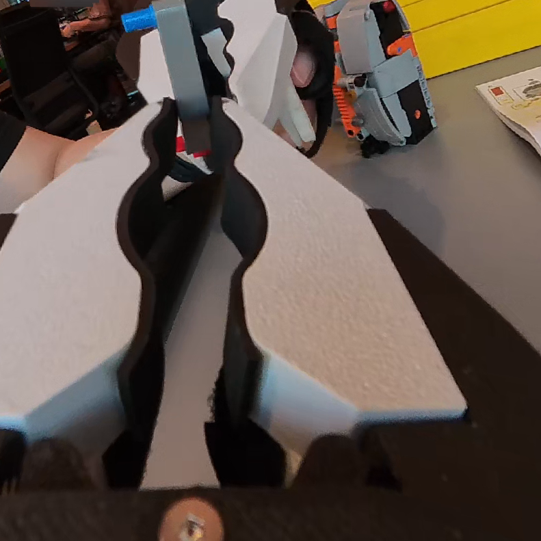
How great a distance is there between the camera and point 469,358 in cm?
7.8

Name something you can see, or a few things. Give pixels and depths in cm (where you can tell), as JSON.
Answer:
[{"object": "blue pin", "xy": [139, 21]}, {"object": "partly built model", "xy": [377, 70], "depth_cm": 37.9}, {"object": "beam", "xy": [181, 62], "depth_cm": 12.9}]

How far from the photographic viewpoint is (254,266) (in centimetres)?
8.6

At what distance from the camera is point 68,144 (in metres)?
0.487

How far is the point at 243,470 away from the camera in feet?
0.828

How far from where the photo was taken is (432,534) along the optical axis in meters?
0.059

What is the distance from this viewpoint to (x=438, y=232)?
0.333 meters

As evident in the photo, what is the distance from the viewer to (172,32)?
125mm

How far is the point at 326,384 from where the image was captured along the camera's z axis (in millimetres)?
73
